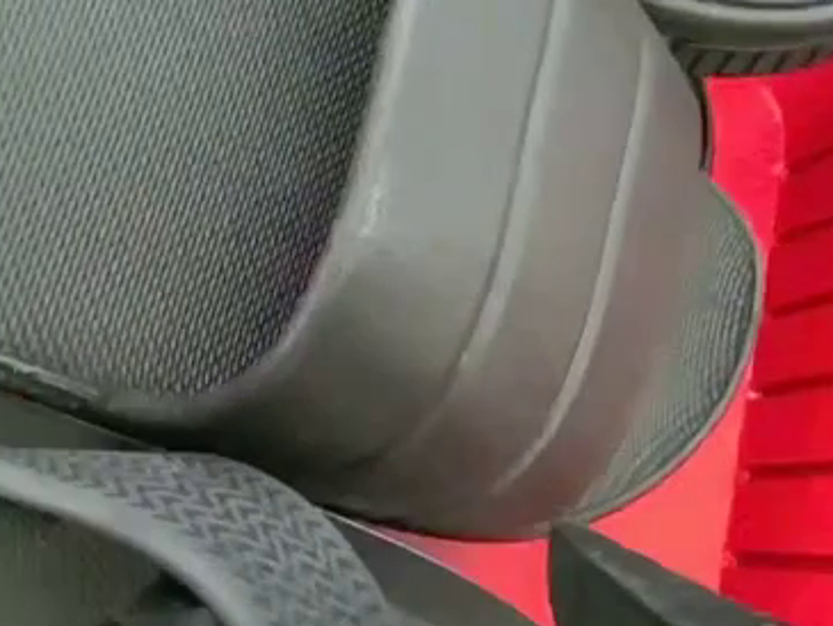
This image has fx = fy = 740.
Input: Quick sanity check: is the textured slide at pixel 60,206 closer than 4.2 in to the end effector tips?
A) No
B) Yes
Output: B
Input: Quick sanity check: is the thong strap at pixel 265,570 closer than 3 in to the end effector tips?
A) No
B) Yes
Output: B
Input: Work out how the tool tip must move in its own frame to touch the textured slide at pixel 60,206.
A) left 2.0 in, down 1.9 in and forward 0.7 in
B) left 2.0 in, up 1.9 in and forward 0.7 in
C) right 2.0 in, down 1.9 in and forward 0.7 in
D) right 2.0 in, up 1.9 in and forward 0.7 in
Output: B
